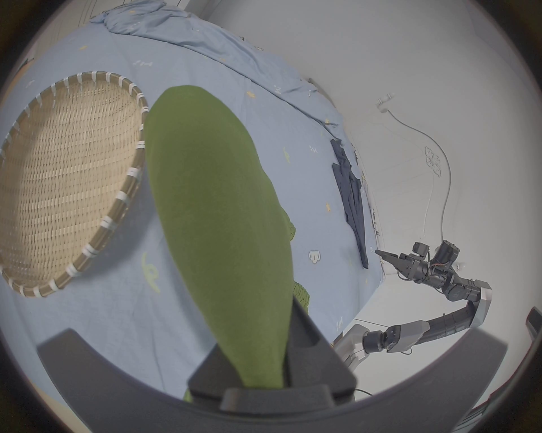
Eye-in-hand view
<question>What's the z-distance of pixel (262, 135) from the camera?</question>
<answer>about 0.355 meters</answer>
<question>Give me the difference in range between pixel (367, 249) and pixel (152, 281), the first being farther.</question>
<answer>about 0.552 meters</answer>
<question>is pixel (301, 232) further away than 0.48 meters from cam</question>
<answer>no</answer>
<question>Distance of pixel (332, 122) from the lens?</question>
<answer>about 0.734 meters</answer>
